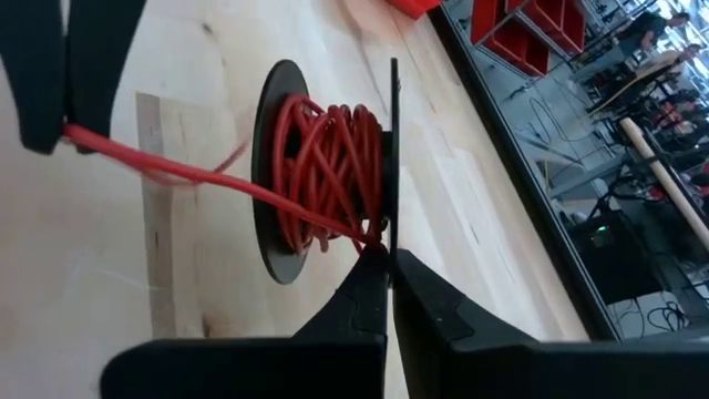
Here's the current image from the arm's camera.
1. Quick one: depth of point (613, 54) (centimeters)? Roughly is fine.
352 cm.
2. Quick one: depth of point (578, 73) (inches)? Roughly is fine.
149 in.
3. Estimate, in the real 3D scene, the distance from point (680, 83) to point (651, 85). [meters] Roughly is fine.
0.20 m.
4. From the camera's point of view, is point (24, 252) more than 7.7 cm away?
Yes.
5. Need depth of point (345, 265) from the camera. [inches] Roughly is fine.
7 in.
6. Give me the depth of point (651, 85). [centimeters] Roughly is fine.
337 cm.
